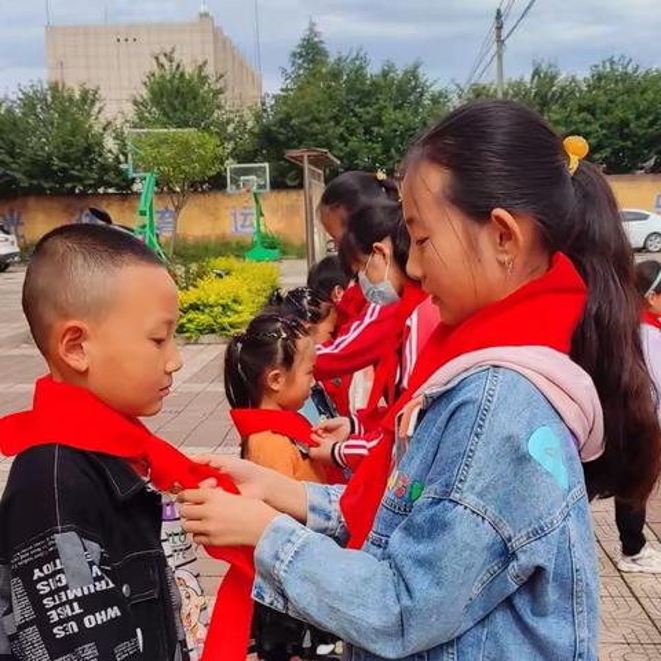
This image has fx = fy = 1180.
Operator: Hey, how wide's the yellow hair tie, in feet? Format: JSON
Robot: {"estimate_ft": 0.1}
Operator: How far from the camera would you say the child wearing white face mask at column 386, row 288 is, in feet? Format: JSON
Robot: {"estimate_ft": 7.0}
Operator: Distance between the red neckerchief at column 475, row 333 and the denim sleeve cuff at column 276, row 559 please
I need it in feet. Format: JSON
Robot: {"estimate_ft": 1.0}
Operator: Could you estimate how far the denim sleeve cuff at column 276, row 559 is from the camera, in feet? Format: JSON
Robot: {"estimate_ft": 4.0}
Operator: Which is further off, the face mask at column 379, row 289 or the yellow hair tie? Format: JSON
Robot: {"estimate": "face mask"}
